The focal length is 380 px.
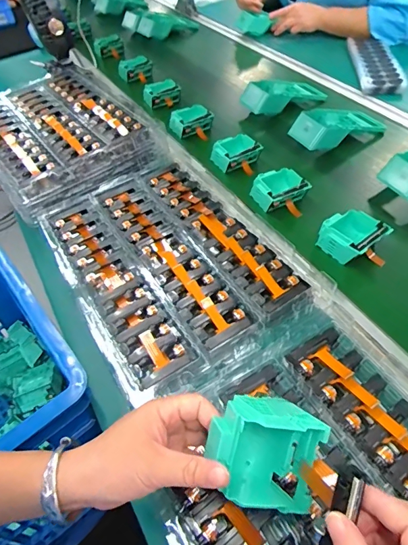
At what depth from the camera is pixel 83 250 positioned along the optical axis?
0.546 m

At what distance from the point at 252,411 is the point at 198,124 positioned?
25.67 inches

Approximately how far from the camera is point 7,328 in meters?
0.862

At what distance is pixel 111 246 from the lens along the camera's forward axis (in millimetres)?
551

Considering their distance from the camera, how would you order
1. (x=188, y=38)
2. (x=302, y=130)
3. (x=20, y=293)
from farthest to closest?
1. (x=188, y=38)
2. (x=302, y=130)
3. (x=20, y=293)

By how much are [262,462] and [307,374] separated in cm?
12.0

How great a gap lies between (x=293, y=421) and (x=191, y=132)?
2.154 ft

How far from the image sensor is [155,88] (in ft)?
2.871

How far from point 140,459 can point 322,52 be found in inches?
48.44

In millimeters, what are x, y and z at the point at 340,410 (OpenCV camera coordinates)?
(134, 135, 374)

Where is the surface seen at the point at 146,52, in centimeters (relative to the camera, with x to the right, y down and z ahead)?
(-18.7, -71.9, 125.1)

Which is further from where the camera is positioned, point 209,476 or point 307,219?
point 307,219

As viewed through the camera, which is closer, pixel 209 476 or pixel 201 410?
pixel 209 476

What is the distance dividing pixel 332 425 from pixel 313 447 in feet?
0.271

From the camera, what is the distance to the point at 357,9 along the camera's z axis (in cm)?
105.2

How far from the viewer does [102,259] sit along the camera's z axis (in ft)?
1.759

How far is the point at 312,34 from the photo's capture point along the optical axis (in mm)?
1126

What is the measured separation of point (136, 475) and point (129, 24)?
1323 millimetres

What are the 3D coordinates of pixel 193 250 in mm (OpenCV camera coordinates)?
(-14, -30, 527)

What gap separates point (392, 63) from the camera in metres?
0.926

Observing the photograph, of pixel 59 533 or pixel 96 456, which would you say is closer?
pixel 96 456

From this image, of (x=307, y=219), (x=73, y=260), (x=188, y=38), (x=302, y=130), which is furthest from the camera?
(x=188, y=38)

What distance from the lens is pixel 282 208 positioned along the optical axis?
0.634m
